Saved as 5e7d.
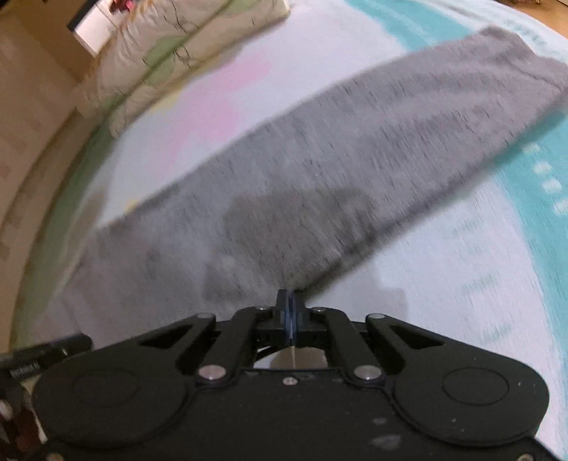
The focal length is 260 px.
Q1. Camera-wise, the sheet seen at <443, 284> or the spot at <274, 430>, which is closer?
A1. The spot at <274, 430>

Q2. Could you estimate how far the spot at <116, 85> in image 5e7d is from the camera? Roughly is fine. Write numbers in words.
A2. Fifty-two centimetres

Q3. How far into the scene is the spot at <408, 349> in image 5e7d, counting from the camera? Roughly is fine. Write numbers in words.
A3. Six centimetres

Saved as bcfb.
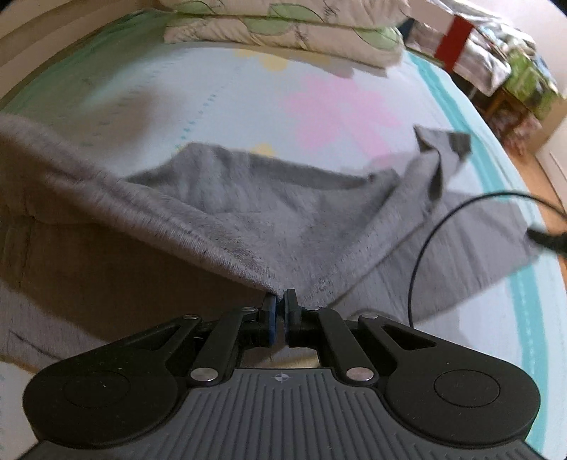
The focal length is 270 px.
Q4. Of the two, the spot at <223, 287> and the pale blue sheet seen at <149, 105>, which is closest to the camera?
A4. The spot at <223, 287>

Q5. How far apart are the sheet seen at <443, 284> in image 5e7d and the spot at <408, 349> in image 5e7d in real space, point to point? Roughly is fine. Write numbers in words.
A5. Seven centimetres

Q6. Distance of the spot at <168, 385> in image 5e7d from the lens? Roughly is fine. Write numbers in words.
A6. Five centimetres

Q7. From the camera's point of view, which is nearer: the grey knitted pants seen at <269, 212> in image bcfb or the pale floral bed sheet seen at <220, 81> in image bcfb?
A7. The grey knitted pants

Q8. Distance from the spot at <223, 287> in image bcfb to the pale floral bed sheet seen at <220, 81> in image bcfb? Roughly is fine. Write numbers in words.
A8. Forty centimetres

